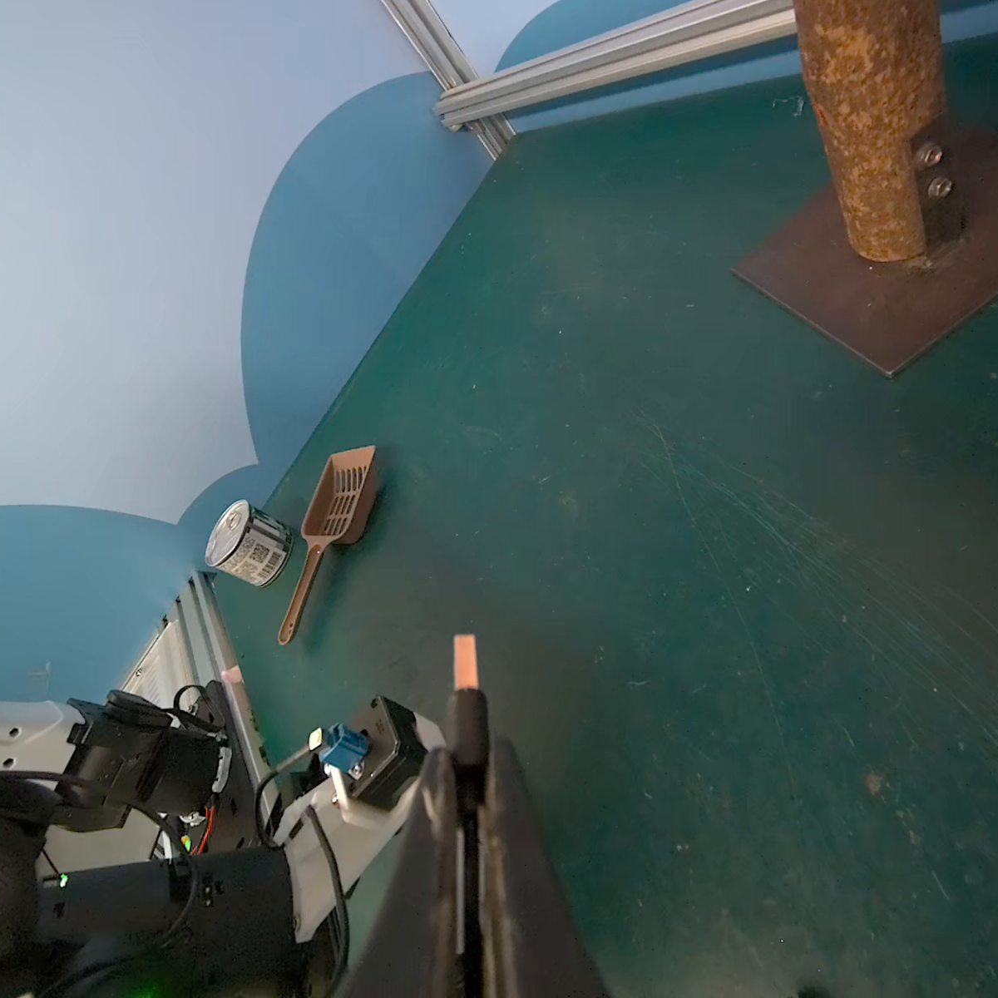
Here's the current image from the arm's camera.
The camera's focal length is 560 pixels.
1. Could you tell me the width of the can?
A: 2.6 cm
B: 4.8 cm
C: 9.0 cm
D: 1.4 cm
C
